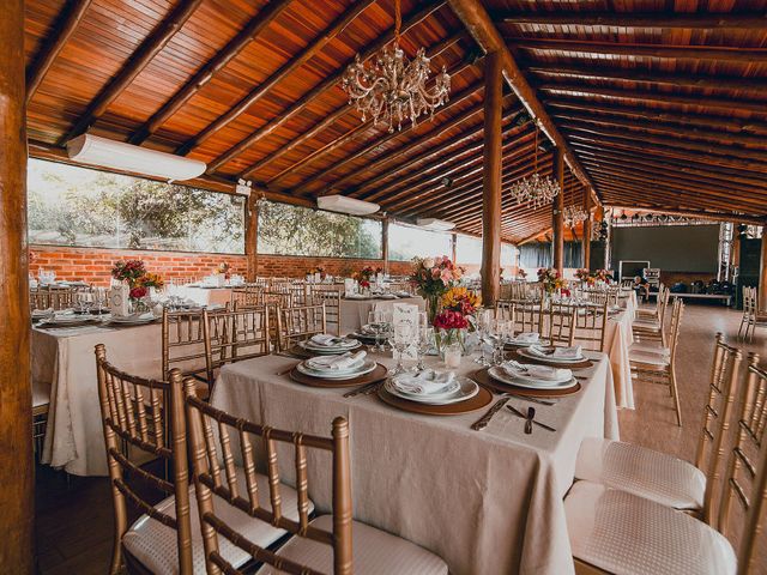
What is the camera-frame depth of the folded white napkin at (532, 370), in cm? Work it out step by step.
Opposite edges: (500, 365), (572, 377)
Physical span parallel to the image plane ≈ 27.9 cm
Span in the image = √((572 − 500)² + (377 − 365)²) = 73 px
Focal length ≈ 390 px
Depth = focal length × physical span / span in the image = 390 × 27.9 / 73 = 149.1 cm
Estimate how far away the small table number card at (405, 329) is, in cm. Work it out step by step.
Opposite edges: (405, 302), (405, 360)
Physical span parallel to the image plane ≈ 25.4 cm
Span in the image = 360 − 302 = 58 px
Depth = focal length × physical span / span in the image = 390 × 25.4 / 58 = 170.8 cm
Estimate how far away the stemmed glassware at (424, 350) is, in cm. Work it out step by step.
Opposite edges: (427, 326), (423, 370)
Physical span parallel to the image plane ≈ 22.1 cm
Span in the image = √((427 − 423)² + (370 − 326)²) = 44 px
Depth = focal length × physical span / span in the image = 390 × 22.1 / 44 = 195.9 cm
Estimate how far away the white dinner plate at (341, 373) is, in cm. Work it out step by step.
Opposite edges: (296, 371), (376, 367)
Physical span parallel to the image plane ≈ 31.1 cm
Span in the image = √((376 − 296)² + (371 − 367)²) = 80 px
Depth = focal length × physical span / span in the image = 390 × 31.1 / 80 = 151.6 cm
